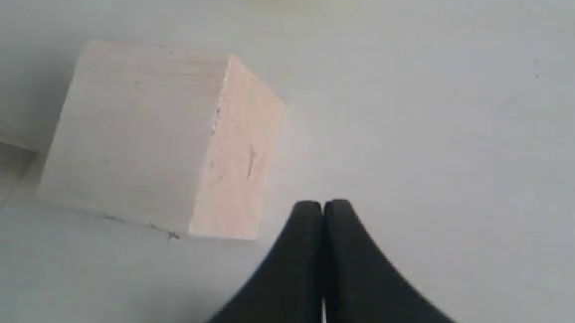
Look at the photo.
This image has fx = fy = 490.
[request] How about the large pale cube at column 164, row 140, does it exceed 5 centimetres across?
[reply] Yes.
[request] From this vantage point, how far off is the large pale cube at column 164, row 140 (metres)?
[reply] The depth is 0.215 metres.
